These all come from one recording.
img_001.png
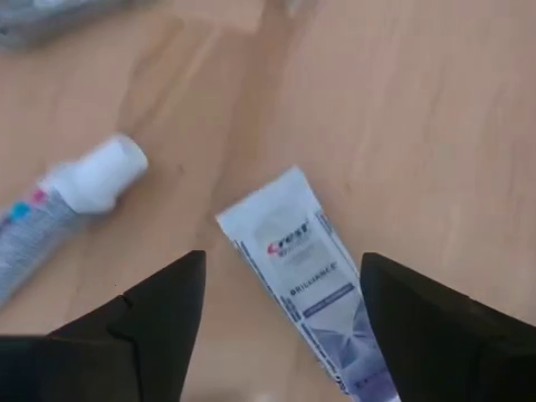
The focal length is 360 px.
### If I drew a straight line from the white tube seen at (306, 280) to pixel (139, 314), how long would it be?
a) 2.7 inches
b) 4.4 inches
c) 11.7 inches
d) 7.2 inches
a)

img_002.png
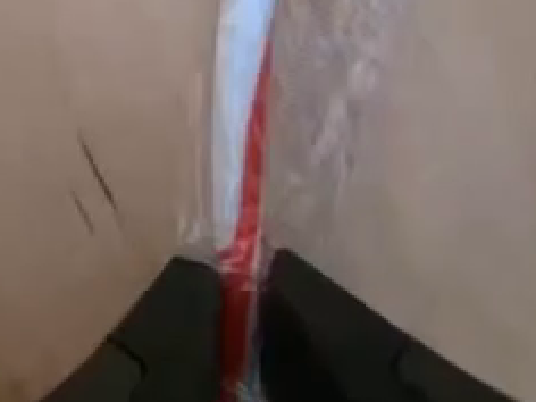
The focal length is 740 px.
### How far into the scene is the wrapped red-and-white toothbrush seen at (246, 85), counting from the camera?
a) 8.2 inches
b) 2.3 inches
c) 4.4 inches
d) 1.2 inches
c)

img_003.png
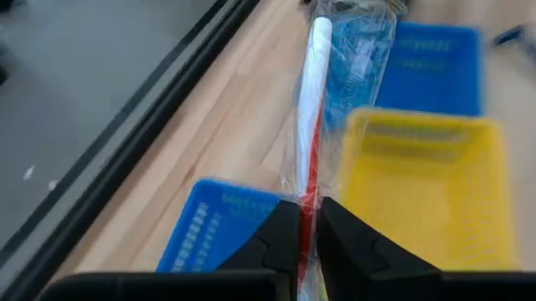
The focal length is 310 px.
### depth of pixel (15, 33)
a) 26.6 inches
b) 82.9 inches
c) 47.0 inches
b)

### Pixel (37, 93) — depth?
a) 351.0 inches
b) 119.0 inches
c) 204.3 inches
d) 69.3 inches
d)

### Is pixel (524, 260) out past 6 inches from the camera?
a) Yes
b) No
a)

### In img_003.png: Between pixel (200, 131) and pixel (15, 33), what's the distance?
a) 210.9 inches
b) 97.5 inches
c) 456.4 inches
b)

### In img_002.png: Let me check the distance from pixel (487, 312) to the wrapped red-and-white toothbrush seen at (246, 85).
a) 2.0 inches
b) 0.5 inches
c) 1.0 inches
a)

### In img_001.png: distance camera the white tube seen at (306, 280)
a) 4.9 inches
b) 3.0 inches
a)

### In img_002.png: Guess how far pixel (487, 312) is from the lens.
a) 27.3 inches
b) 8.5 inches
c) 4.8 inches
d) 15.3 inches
c)

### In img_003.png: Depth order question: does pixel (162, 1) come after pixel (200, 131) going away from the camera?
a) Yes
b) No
a)

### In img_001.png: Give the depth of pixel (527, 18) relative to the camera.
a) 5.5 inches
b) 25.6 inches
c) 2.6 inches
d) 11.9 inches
a)

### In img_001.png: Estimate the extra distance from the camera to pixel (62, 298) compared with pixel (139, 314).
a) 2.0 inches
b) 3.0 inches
b)

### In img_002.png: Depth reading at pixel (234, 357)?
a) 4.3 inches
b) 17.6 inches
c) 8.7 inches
a)

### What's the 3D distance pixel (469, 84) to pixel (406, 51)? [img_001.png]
1.1 inches

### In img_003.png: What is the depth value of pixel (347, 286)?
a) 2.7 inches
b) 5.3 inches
a)

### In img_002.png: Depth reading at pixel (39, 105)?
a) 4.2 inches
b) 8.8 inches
a)

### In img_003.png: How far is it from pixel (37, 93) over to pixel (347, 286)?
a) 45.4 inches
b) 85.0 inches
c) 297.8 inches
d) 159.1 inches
b)

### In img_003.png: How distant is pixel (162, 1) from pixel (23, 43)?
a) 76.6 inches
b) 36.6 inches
b)

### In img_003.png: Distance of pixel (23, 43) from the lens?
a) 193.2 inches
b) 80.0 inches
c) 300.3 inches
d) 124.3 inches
b)

